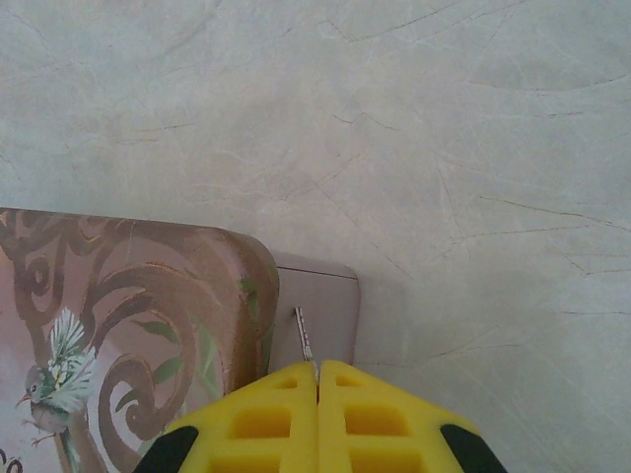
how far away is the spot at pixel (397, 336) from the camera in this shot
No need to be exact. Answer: Approx. 6 inches.
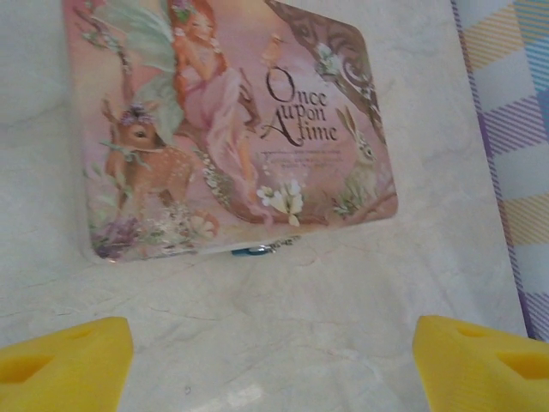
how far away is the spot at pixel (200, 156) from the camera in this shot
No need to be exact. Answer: Approx. 8 inches.
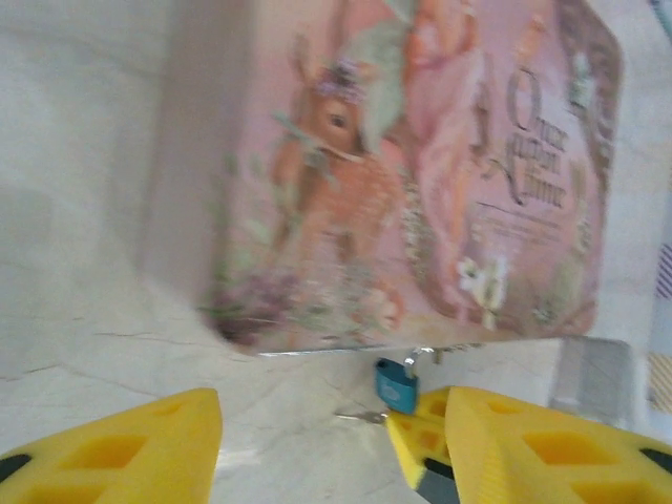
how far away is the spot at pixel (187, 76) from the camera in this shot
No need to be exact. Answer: Approx. 7 inches.
